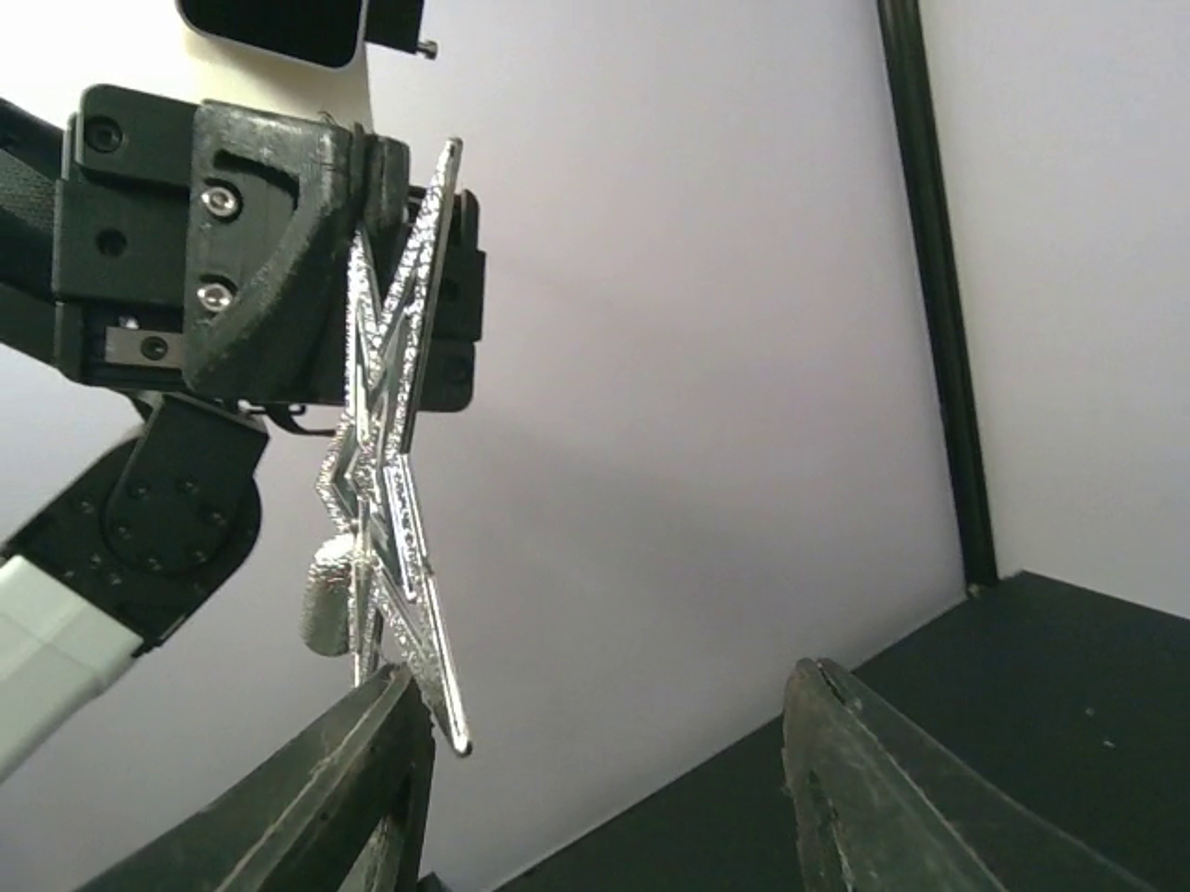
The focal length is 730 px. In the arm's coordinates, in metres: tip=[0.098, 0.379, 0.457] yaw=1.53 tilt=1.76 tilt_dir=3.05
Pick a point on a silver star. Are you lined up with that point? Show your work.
Silver star: pixel (391, 348)
Going straight down, the gripper lands: below the picture
Error right in the picture ≈ -0.015 m
Error up in the picture ≈ 0.010 m
Picture right, in the arm's axes = (cos(yaw), sin(yaw)) = (cos(1.53), sin(1.53)) = (0.041, 0.999)
Picture up, in the arm's axes = (-sin(yaw), cos(yaw)) = (-0.999, 0.041)
Move = error right * picture right + error up * picture up = -0.015 * (0.041, 0.999) + 0.010 * (-0.999, 0.041) = (-0.011, -0.015) m
Target = tip + move = (0.098, 0.379) + (-0.011, -0.015) = (0.087, 0.364) m
Distance to move = sqrt((-0.011)^2 + (-0.015)^2) = 0.019 m
Lined up (within 0.02 m)? 0.019 < 0.02, so yes
